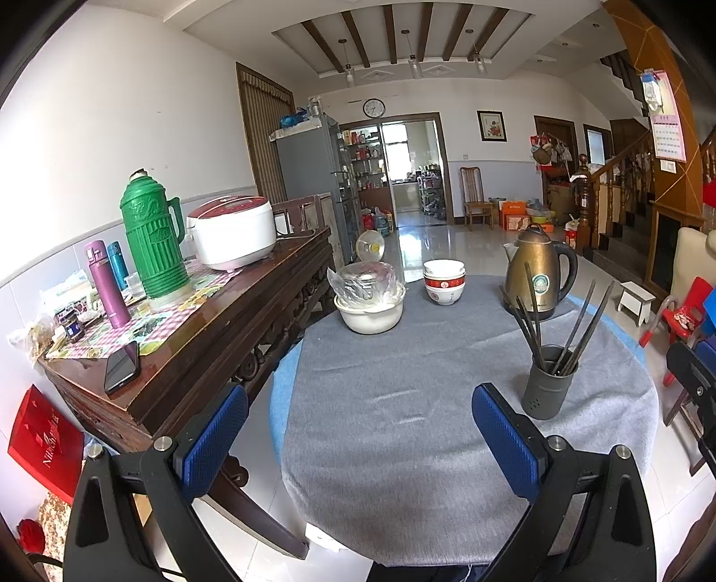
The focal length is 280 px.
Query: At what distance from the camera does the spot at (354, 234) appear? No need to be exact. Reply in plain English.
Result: The spot at (354, 234) is at a depth of 3.43m.
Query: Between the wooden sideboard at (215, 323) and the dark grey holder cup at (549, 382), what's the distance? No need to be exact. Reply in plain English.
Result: Measured point to point, the wooden sideboard at (215, 323) and the dark grey holder cup at (549, 382) are 0.54m apart.
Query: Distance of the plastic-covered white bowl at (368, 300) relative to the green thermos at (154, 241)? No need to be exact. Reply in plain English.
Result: The segment joining the green thermos at (154, 241) and the plastic-covered white bowl at (368, 300) has a length of 0.52m.
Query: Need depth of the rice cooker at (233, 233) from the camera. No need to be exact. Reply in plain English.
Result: The depth at the rice cooker at (233, 233) is 0.62m.
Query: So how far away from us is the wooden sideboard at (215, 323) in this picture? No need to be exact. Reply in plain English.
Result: Along the camera's viewing axis, the wooden sideboard at (215, 323) is 0.43m out.
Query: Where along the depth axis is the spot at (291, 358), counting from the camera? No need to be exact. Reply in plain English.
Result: The distance from the camera to the spot at (291, 358) is 0.64m.
